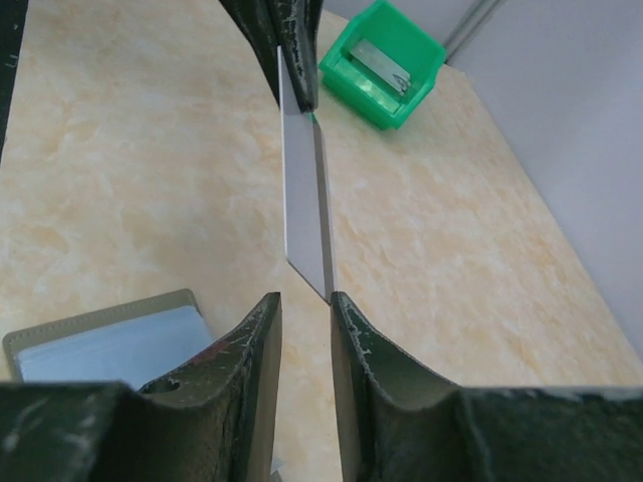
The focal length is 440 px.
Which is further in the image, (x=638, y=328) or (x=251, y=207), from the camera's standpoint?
(x=638, y=328)

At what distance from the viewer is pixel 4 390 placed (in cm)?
3.3

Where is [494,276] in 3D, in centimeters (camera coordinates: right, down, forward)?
(19.8, 4.1, 49.7)

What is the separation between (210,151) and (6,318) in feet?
0.67

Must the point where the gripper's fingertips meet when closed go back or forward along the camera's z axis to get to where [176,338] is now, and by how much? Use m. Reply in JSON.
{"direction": "forward", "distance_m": 0.098}

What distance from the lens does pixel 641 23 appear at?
1.987 feet

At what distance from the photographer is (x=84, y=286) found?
0.26m

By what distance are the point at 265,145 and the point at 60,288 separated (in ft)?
0.75

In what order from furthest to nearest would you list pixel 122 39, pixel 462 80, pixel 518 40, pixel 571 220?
pixel 462 80 → pixel 518 40 → pixel 571 220 → pixel 122 39

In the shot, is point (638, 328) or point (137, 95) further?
point (638, 328)

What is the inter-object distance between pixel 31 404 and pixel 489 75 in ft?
2.96

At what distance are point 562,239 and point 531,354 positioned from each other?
275 mm

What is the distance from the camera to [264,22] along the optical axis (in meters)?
0.15

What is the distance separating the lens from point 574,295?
0.57 m

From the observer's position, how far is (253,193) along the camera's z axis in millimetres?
371

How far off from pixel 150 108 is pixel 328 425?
28.8 centimetres

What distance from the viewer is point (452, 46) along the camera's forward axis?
85.8cm

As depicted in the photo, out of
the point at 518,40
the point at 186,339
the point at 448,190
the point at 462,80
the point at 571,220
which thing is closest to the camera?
the point at 186,339

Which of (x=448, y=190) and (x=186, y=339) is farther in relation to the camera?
(x=448, y=190)

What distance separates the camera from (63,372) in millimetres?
209

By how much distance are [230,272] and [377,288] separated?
5.37 inches

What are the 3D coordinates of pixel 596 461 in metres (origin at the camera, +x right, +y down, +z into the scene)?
(0.019, 0.016, 0.030)

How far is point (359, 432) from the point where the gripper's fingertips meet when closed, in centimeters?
6.8

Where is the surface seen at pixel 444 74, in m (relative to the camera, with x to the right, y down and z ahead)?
(0.224, -0.303, 0.793)

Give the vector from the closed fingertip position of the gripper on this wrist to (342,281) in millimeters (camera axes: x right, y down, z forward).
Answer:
(22, 13, 218)

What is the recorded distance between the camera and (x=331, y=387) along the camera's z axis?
0.30 metres

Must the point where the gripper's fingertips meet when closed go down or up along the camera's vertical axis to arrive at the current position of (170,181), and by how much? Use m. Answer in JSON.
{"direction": "up", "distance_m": 0.067}
